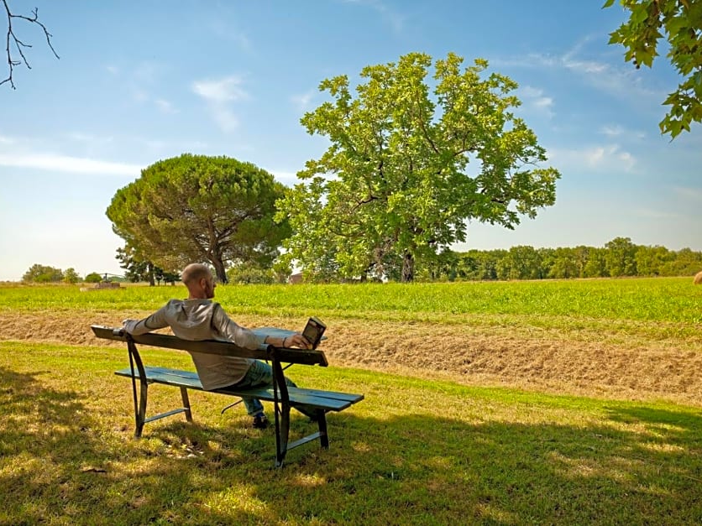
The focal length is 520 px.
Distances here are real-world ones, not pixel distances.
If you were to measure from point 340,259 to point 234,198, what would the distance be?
15.2 meters

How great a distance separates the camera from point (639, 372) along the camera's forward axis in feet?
29.7

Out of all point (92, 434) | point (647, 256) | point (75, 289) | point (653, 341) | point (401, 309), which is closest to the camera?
point (92, 434)

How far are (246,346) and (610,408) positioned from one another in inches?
212

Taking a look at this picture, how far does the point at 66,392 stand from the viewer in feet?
20.0

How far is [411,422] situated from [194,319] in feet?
8.40

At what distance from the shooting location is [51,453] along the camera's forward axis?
4.14 meters

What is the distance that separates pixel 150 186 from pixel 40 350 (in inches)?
1156

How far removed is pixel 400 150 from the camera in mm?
24753

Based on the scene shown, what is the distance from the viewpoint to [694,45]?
450 cm

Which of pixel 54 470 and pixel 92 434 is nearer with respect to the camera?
pixel 54 470

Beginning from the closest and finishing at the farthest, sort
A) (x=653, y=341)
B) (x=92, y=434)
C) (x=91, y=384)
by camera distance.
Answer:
(x=92, y=434), (x=91, y=384), (x=653, y=341)

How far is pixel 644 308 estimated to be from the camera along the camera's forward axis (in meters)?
12.6

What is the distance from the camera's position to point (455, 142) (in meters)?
25.0

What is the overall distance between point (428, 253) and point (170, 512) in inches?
856

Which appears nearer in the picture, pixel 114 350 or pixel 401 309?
pixel 114 350

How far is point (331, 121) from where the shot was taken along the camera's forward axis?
26459 mm

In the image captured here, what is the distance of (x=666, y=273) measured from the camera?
3307 cm

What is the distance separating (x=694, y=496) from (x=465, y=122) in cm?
2209

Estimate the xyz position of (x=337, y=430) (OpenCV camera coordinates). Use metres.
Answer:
(-0.13, 1.58, 4.91)

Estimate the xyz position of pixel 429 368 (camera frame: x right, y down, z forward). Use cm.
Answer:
(150, 201, 994)

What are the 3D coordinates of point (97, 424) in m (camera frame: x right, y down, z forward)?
(-2.39, 1.53, 4.89)

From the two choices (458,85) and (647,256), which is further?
(647,256)
